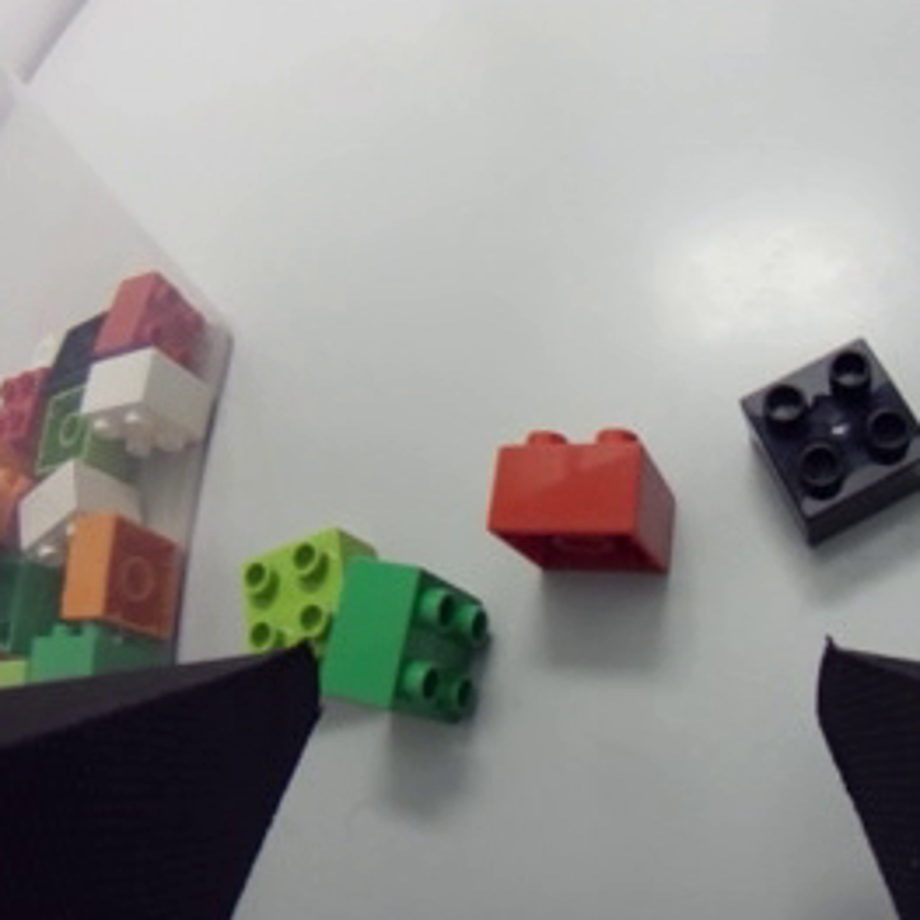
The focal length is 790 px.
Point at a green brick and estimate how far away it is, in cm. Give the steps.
Position in the image: (407, 624)
Endpoints: (393, 709), (422, 572)
Apparent span = sqrt((422 - 393)^2 + (709 - 572)^2) = 140 px
Actual span: about 3.0 cm
Depth = focal length * actual span / apparent span = 790 * 3.0 / 140 = 16.9 cm
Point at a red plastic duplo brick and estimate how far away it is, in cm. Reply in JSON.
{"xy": [578, 491], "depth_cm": 15.9}
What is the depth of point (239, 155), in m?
0.31
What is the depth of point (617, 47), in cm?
25.4
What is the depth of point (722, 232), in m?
0.21
